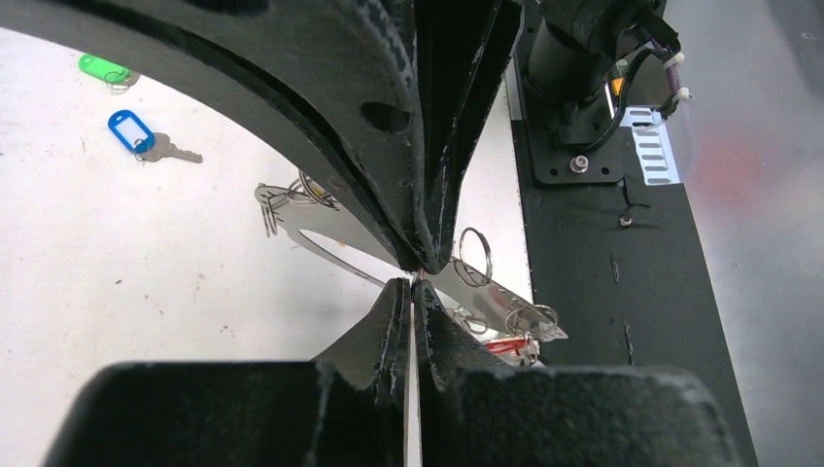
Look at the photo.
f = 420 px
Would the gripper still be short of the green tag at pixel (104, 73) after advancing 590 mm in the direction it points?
No
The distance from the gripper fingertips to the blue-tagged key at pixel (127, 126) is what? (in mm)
327 mm
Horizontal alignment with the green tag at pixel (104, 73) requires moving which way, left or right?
Left
